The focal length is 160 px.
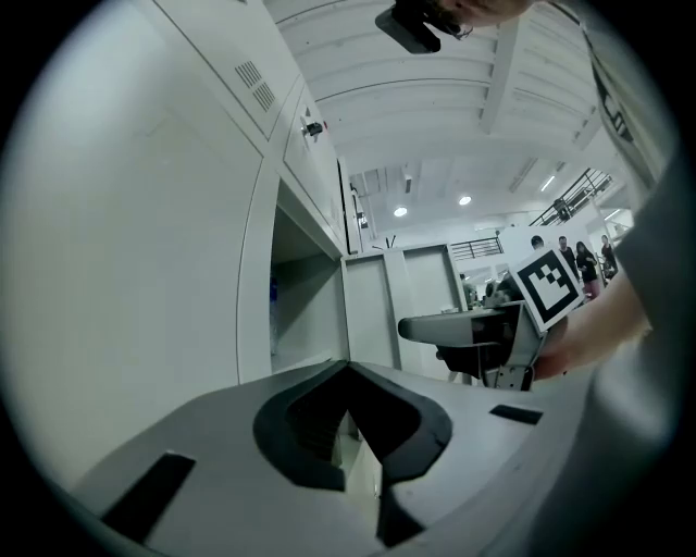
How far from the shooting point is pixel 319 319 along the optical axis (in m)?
0.384

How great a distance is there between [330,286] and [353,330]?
11.9 centimetres

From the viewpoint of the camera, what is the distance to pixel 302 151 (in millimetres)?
227

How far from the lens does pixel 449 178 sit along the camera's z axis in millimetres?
3524

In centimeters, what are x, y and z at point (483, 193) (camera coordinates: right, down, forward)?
(407.3, -262.0, 378.4)

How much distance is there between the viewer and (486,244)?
497.8cm

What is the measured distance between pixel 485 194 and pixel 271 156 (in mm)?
6144

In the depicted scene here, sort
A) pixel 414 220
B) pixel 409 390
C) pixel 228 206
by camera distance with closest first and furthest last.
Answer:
pixel 409 390 → pixel 228 206 → pixel 414 220

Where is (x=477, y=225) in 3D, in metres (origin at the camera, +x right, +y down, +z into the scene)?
(4.549, -1.902, 4.737)

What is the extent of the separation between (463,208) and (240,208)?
6.222m

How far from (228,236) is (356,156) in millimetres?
1727

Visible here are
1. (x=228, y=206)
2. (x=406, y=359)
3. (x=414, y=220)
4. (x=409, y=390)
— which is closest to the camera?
(x=409, y=390)

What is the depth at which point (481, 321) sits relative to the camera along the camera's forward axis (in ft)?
0.383

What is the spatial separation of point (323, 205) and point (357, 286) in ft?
0.617

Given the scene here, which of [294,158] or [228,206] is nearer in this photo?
[228,206]

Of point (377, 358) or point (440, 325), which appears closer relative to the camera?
point (440, 325)

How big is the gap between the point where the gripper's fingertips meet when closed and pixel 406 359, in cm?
24.6

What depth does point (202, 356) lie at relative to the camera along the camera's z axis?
6.1 centimetres

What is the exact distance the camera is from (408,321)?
0.154m

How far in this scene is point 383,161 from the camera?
4.384ft

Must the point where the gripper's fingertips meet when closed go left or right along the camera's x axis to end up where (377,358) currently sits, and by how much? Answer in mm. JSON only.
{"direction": "right", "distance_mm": 54}

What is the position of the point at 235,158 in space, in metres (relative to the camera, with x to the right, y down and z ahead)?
(-0.086, -0.093, 0.094)

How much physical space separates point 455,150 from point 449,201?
153.21 inches

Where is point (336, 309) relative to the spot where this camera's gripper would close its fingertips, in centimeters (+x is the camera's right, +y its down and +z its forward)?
(-3.5, 1.6, 26.8)

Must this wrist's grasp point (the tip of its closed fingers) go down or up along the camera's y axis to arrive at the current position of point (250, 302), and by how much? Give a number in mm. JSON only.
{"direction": "up", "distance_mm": 38}

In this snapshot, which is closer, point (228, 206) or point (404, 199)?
point (228, 206)

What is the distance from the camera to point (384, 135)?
4.152ft
